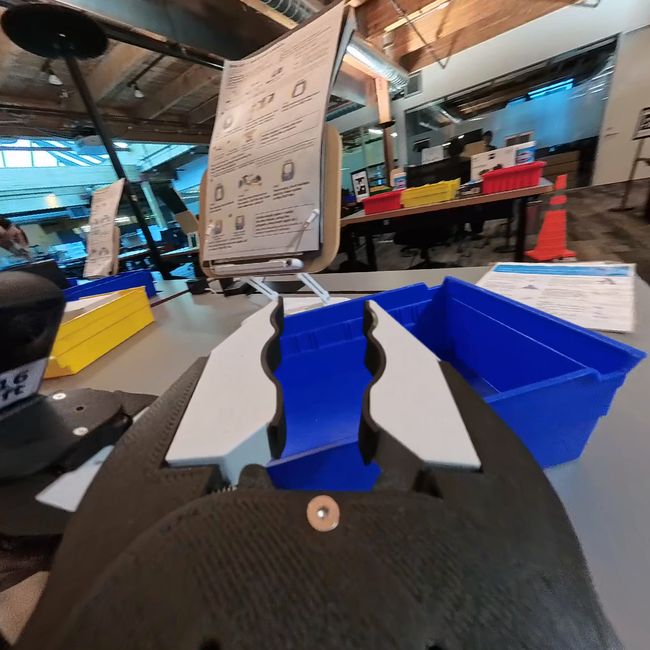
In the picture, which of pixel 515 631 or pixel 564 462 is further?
pixel 564 462

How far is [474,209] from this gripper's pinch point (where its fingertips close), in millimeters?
1810

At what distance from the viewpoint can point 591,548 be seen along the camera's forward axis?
6.64 inches

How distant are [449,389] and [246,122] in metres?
0.630

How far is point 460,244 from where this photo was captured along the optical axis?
3.595 metres

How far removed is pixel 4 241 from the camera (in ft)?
5.373

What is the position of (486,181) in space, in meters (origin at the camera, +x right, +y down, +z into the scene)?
(0.889, -0.787, 1.497)

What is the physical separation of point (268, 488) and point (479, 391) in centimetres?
30.3

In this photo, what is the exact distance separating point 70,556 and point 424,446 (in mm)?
72

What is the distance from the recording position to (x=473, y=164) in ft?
6.054

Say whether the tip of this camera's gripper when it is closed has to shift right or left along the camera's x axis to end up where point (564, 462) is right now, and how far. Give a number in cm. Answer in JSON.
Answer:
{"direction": "right", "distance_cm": 18.3}

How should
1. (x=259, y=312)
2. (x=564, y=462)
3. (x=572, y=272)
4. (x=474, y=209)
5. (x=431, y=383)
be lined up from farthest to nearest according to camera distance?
(x=474, y=209) → (x=572, y=272) → (x=564, y=462) → (x=259, y=312) → (x=431, y=383)

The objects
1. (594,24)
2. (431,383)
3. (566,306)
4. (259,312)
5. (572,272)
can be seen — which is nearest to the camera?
(431,383)

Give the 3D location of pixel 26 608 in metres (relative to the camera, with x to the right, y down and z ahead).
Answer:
(-0.216, 0.206, 0.198)

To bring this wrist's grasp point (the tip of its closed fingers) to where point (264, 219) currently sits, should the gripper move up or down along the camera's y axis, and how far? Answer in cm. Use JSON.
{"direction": "up", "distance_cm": 17.1}

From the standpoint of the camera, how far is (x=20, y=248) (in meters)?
1.800

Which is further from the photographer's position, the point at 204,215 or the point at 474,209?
the point at 474,209

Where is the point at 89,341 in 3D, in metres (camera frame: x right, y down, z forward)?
(-0.513, 0.036, 0.594)

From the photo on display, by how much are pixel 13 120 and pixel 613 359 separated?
24.696 feet

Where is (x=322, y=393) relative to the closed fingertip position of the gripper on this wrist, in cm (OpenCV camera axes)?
(-0.3, 10.3, 19.7)

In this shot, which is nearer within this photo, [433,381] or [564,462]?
[433,381]

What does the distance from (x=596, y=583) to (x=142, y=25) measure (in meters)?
3.469

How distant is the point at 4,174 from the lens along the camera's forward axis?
473.2cm

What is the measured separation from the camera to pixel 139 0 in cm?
205.6

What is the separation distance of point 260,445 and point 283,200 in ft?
1.518

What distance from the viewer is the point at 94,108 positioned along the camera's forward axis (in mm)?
1446

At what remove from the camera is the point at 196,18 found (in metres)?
2.444
